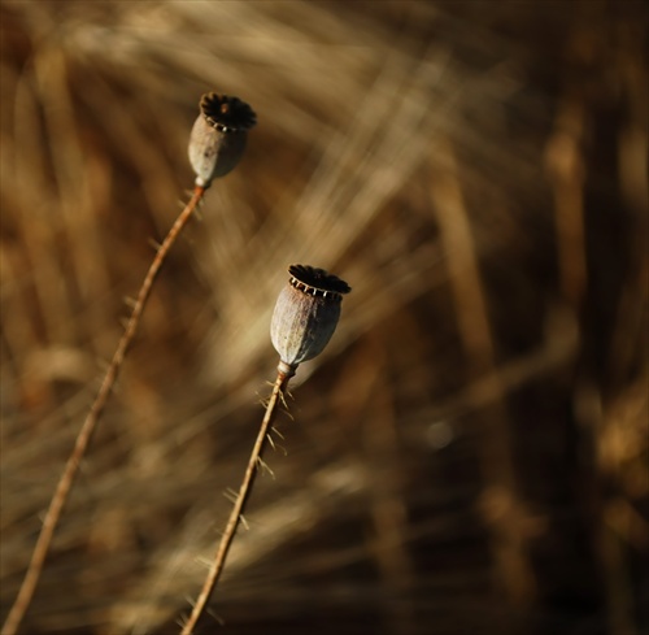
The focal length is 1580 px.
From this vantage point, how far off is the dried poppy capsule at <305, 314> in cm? Depth: 24.0 cm.
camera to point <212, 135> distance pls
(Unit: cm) 26.8 cm or so.
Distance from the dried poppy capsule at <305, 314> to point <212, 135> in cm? About 4.4 cm.
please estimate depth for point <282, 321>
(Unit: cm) Estimated at 24.4 cm.
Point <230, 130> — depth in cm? Roughly 26.5 cm from the viewpoint.
